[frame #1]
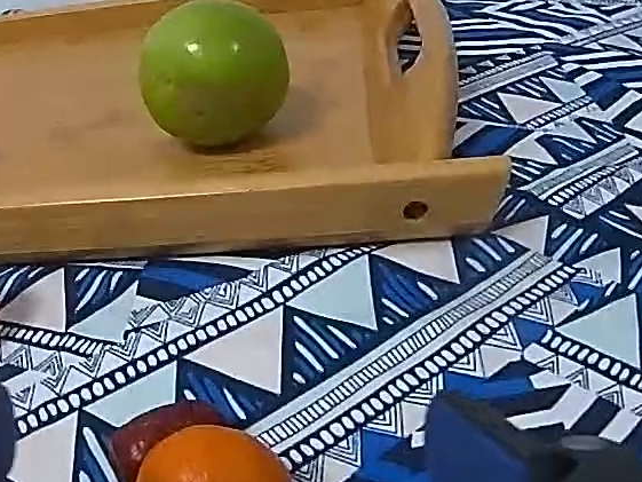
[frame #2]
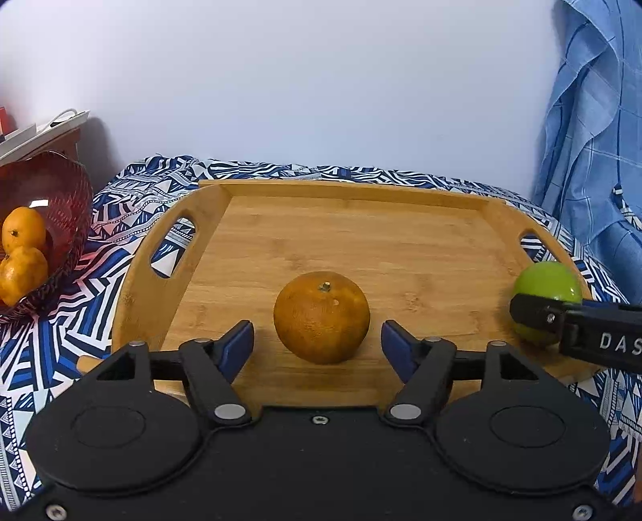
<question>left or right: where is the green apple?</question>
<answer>Right</answer>
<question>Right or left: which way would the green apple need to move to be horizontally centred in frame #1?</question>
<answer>Right</answer>
